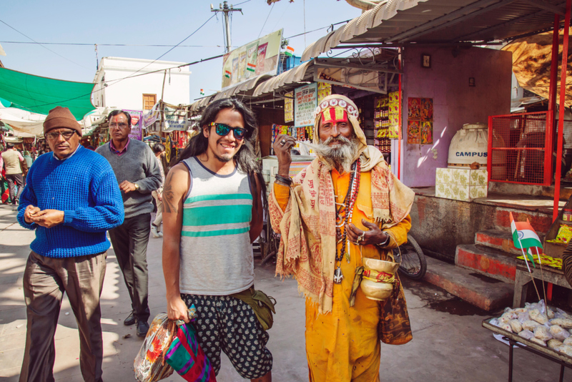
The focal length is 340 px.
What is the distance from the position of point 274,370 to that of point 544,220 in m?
3.63

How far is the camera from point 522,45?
7.97 m

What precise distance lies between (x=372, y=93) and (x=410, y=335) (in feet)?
19.9

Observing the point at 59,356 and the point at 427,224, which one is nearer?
the point at 59,356

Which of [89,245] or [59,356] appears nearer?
[89,245]

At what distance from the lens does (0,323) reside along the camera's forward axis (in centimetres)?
374

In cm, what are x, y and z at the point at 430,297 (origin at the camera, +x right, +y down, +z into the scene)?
(177, 131, 424)

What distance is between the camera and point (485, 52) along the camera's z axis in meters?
6.94

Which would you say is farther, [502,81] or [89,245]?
[502,81]

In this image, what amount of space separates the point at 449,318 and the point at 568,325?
1441mm

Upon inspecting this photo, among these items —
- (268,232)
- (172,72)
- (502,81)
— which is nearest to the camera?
(268,232)

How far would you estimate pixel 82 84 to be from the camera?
11.3 metres

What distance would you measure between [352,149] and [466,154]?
496 cm

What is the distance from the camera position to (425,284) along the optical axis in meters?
4.65

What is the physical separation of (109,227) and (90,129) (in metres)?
21.4

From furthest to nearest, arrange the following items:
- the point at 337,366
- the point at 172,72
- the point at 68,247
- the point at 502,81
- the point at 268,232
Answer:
the point at 172,72, the point at 502,81, the point at 268,232, the point at 68,247, the point at 337,366

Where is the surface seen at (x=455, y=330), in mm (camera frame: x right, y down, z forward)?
(1702, 1394, 3455)

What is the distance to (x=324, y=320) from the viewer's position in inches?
77.7

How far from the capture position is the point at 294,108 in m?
8.25

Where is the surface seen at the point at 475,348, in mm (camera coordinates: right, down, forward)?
(1709, 1424, 3115)

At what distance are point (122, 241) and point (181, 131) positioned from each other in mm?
11265

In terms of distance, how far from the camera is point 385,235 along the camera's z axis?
6.09 ft

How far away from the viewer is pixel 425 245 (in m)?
5.67
